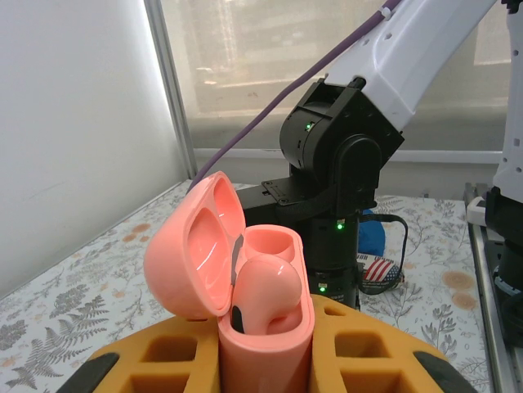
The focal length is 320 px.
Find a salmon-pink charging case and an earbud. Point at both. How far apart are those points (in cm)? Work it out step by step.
Salmon-pink charging case: at (271, 358), depth ≈ 6.4 cm
Earbud: at (267, 288), depth ≈ 7.0 cm
Offset in the image plane ≈ 1.2 cm
Depth offset = 7.0 - 6.4 = 0.6 cm
Distance = √(offset in the image plane² + depth offset²) = √(1.2² + 0.6²) = 1.3 cm
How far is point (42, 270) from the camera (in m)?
0.646
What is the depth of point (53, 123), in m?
0.657
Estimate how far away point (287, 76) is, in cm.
81.1
